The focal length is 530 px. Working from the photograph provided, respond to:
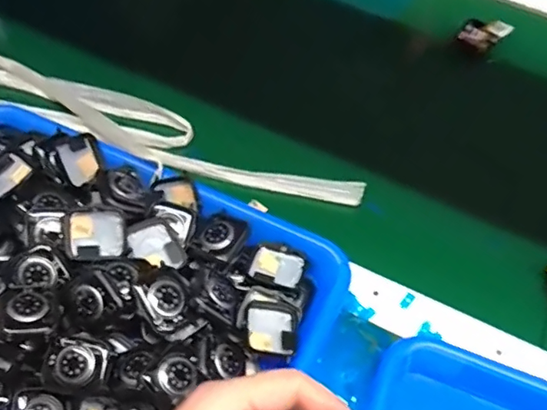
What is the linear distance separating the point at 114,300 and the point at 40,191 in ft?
0.37

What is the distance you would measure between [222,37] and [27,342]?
110.5cm

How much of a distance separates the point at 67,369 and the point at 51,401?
0.03 metres

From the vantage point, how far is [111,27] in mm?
1214

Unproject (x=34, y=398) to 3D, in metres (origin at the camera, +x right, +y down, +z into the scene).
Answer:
(-0.154, 0.125, 0.310)

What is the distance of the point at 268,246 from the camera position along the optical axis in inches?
15.77

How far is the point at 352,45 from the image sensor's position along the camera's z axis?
50.75 inches

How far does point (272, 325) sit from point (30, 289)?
0.544ft

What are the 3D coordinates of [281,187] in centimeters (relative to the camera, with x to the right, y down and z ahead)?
(0.5, -1.1, 46.4)

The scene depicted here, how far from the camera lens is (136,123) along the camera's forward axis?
0.49 m

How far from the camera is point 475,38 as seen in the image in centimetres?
59.4

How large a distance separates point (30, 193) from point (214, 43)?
3.309 ft

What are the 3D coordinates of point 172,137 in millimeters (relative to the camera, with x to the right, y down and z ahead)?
(-90, -55, 474)

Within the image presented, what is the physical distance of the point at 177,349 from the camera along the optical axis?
1.052 feet

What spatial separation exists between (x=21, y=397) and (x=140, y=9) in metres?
1.07

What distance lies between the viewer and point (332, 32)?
4.203 ft

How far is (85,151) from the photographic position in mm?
411

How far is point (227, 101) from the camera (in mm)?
1347
